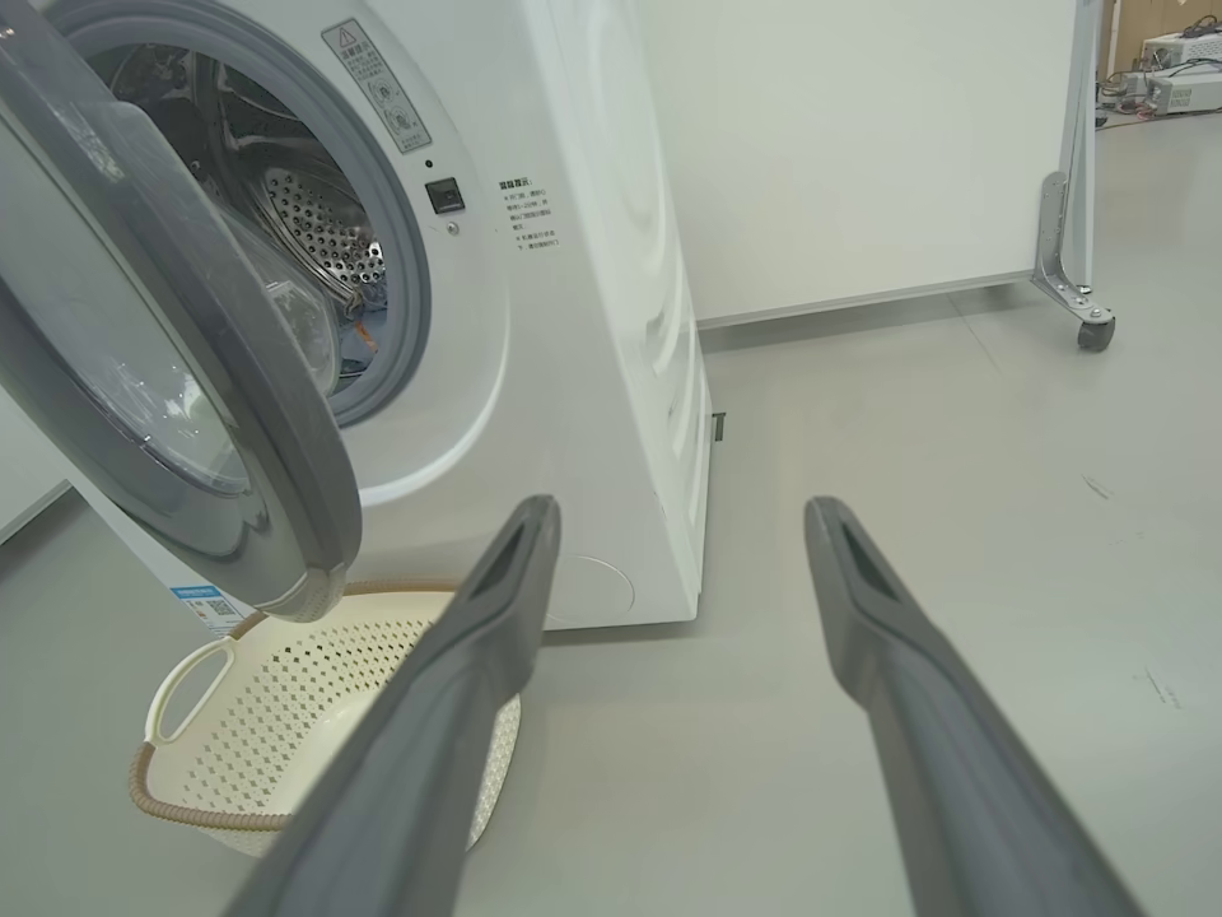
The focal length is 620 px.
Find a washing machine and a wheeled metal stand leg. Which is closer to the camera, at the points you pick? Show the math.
Washing machine: pixel (242, 335), depth ≈ 25.6 cm
Wheeled metal stand leg: pixel (1068, 294), depth ≈ 97.9 cm
Comparison: 25.6 < 97.9
Closer: washing machine
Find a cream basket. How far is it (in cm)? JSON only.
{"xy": [225, 774], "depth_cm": 56.5}
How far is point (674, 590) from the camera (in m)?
0.63
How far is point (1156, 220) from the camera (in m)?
1.29
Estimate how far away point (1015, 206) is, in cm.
97.3
